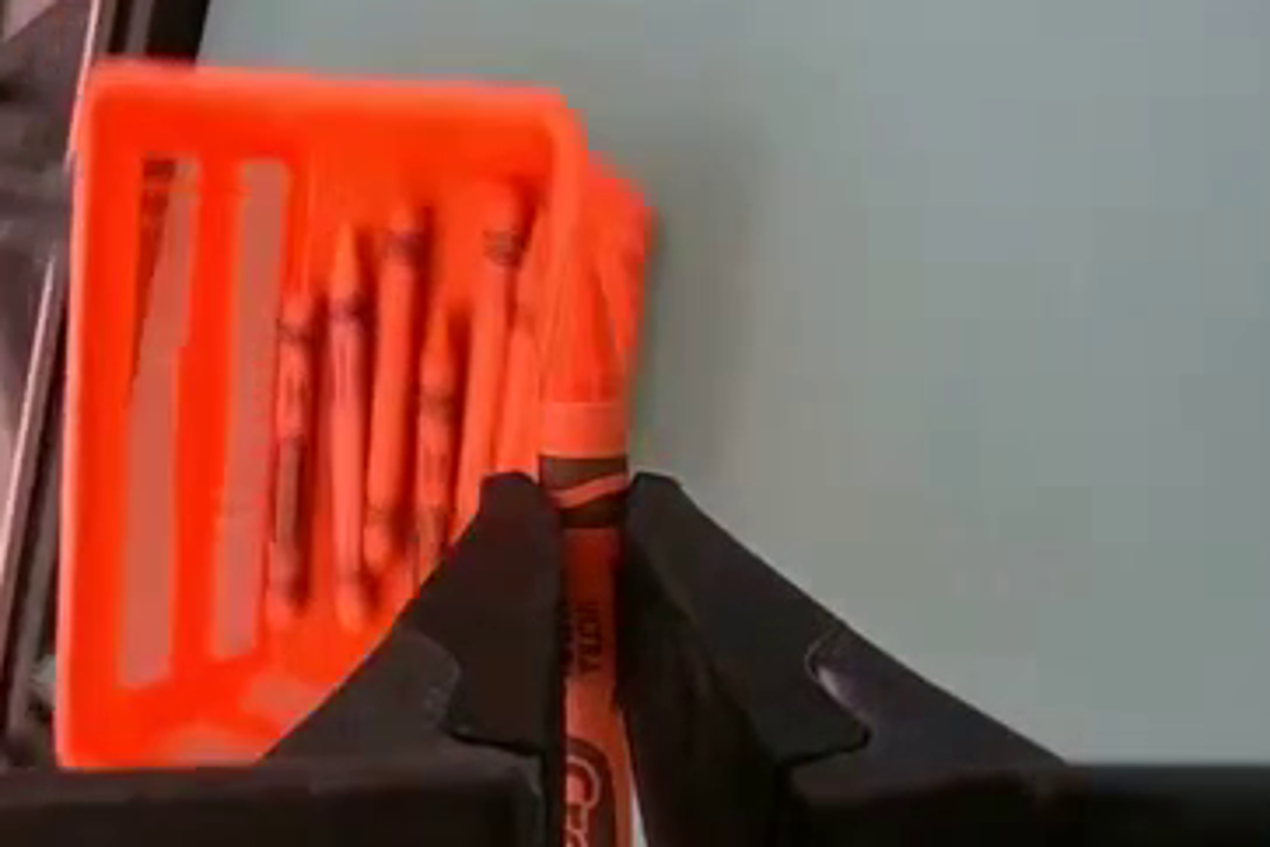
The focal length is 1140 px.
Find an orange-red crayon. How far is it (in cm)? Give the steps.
Position in the image: (400, 232)
Endpoints: (378, 572), (404, 209)
Size in pixels = √((404 − 378)² + (572 − 209)²) = 364 px
True size ≈ 8.1 cm
Depth = focal length × true size / size in pixels = 1140 × 8.1 / 364 = 25.4 cm
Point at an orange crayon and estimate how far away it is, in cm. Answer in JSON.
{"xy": [502, 211], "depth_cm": 23.0}
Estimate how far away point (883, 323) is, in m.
0.187
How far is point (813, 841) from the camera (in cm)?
5.4
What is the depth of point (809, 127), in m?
0.191
